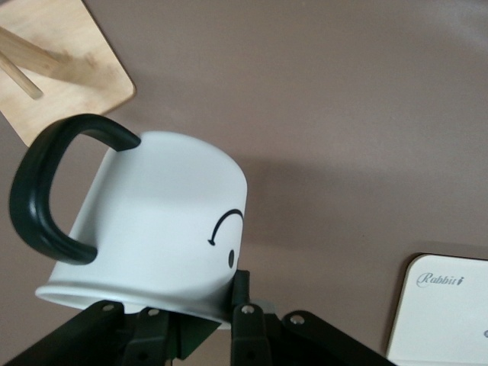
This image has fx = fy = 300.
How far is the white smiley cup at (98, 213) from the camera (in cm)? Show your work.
Physical size ≈ 9.5 cm
Edge pixels: (9, 203), (241, 229)
Size in pixels = √((241 - 9)² + (229 - 203)²) = 233 px
Depth = focal length × physical size / size in pixels = 300 × 9.5 / 233 = 12.2 cm
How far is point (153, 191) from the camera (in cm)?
12.6
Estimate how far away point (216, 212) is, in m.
0.14
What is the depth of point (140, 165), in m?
0.13
